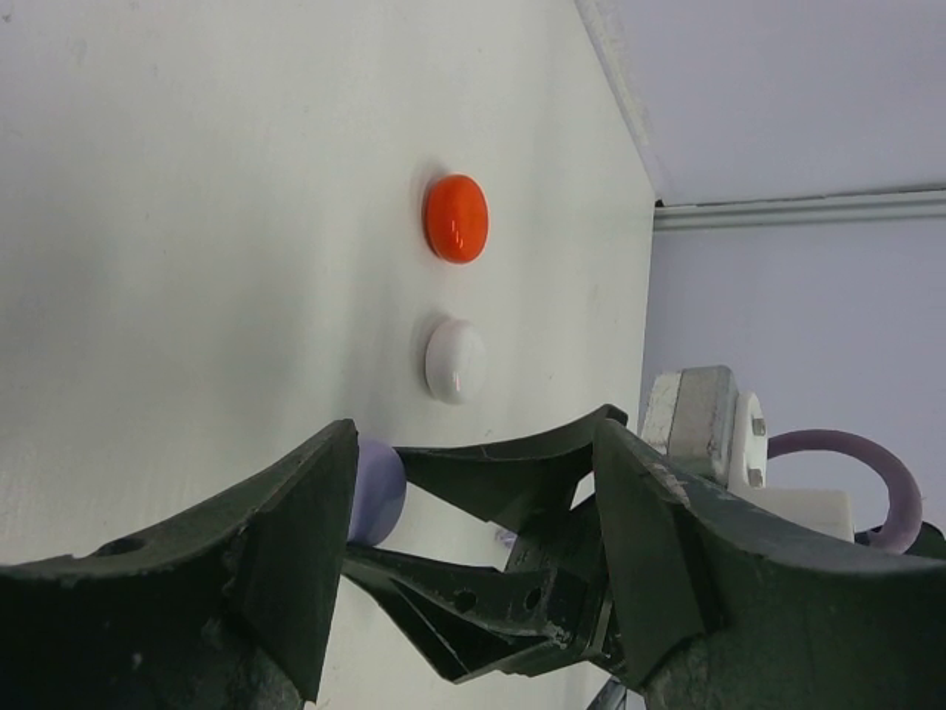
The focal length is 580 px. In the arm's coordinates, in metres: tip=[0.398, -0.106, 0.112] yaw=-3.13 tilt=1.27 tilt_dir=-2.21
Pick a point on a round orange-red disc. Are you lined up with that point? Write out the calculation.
Round orange-red disc: pixel (454, 210)
Going straight down, the gripper lands at: (203, 409)
Gap right in the image ≈ 0.138 m
Gap up in the image ≈ 0.092 m
Image right, in the arm's axes = (cos(yaw), sin(yaw)) = (cos(-3.13), sin(-3.13)) = (-1.000, -0.012)
Image up, in the arm's axes = (-sin(yaw), cos(yaw)) = (0.012, -1.000)
Move = gap right × image right + gap up × image up = 0.138 × (-1.000, -0.012) + 0.092 × (0.012, -1.000) = (-0.137, -0.094) m
New position = tip + move = (0.398, -0.106) + (-0.137, -0.094) = (0.261, -0.200) m
Length of the move = √((-0.137)² + (-0.094)²) = 0.166 m
Lined up (within 0.02 m)? 0.166 ≥ 0.02, so no
